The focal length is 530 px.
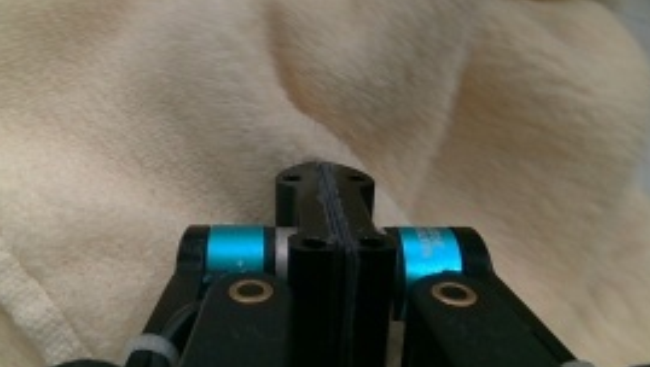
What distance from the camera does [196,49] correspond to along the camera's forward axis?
0.123 m

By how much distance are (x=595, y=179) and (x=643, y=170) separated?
9.0cm

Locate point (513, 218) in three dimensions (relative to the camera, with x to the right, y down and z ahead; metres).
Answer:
(0.047, 0.009, 0.138)

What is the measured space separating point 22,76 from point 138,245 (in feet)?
0.172

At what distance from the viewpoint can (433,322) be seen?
2.67 inches

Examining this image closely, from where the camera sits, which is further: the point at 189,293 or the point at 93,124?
the point at 93,124

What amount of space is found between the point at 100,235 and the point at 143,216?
0.037ft

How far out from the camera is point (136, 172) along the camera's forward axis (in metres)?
0.116

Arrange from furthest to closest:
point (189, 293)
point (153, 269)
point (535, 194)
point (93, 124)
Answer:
point (535, 194) > point (93, 124) > point (153, 269) > point (189, 293)

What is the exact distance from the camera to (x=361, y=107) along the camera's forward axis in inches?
5.16

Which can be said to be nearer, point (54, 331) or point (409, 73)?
point (54, 331)

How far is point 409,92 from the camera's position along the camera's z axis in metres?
0.134

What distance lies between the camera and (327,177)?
0.101 meters

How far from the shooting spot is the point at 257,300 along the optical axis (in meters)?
0.069

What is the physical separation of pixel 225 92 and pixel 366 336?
65mm

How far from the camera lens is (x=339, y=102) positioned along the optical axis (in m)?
0.130

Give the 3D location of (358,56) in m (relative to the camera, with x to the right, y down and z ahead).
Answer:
(0.008, -0.031, 0.131)

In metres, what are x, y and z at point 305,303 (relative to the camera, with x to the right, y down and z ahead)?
(-0.003, 0.018, 0.079)

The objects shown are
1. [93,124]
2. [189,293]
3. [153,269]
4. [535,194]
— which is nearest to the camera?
[189,293]

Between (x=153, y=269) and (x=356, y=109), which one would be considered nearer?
(x=153, y=269)

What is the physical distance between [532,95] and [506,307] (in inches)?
3.41

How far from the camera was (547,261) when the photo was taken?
0.435ft

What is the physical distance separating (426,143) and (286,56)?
42 millimetres
